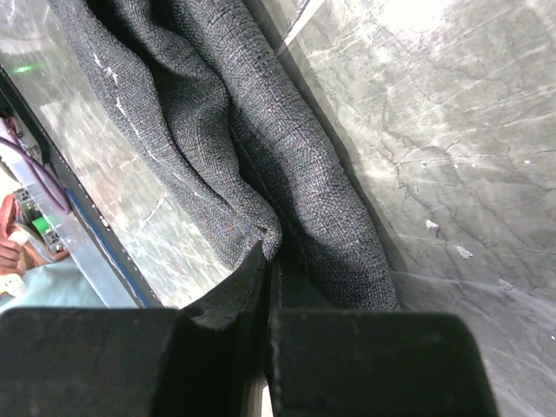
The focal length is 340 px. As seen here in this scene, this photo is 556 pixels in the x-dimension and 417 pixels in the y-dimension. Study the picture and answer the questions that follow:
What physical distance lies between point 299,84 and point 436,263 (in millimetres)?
70

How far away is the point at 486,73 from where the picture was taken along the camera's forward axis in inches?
2.82

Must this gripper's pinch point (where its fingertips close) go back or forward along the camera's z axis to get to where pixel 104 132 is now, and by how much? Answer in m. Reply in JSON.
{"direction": "forward", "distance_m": 0.099}

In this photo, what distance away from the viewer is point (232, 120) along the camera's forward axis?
0.121 metres

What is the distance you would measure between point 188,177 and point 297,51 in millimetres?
57

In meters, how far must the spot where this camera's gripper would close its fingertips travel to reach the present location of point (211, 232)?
0.032

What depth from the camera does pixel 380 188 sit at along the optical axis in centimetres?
10.5

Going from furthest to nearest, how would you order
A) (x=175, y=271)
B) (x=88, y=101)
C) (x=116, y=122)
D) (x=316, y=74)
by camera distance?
(x=175, y=271) → (x=88, y=101) → (x=116, y=122) → (x=316, y=74)

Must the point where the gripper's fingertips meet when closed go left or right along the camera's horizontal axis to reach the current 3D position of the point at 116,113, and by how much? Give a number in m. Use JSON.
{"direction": "left", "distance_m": 0.058}

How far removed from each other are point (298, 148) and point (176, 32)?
5.8cm

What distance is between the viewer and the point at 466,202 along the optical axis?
8.8 cm

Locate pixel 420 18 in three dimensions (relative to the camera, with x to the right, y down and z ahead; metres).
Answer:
(0.030, -0.042, 0.075)

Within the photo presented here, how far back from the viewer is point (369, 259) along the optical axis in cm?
11.1

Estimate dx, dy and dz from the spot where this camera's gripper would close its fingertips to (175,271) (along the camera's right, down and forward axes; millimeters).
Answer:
(-89, 37, 144)

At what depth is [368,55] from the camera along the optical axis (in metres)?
0.087

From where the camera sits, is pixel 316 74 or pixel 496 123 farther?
pixel 316 74

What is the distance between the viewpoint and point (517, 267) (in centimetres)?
8.7

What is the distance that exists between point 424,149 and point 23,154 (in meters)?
0.483

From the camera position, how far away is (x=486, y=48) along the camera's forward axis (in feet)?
0.228

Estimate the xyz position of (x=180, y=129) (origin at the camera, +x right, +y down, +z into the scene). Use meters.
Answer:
(-0.035, -0.026, 0.115)

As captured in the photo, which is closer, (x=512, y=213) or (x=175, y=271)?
(x=512, y=213)

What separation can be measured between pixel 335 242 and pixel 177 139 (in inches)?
2.51

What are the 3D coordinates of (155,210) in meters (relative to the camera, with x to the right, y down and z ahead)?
(-0.096, 0.003, 0.253)

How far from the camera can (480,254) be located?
0.303 feet

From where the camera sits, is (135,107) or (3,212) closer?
(135,107)

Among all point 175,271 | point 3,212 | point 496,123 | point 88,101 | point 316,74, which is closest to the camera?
point 496,123
